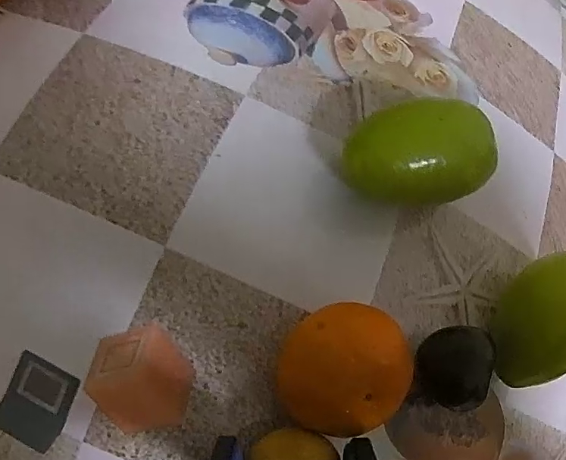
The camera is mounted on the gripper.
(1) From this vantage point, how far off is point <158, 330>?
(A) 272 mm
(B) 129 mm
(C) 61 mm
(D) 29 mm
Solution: (B)
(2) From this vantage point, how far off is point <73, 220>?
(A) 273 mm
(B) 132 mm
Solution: (B)
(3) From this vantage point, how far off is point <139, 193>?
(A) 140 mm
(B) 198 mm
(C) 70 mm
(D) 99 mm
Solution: (A)
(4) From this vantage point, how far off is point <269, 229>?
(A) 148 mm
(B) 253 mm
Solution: (A)
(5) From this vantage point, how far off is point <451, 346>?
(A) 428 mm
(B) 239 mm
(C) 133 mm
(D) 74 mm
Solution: (C)
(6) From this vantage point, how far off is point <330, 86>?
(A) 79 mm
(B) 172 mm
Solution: (B)
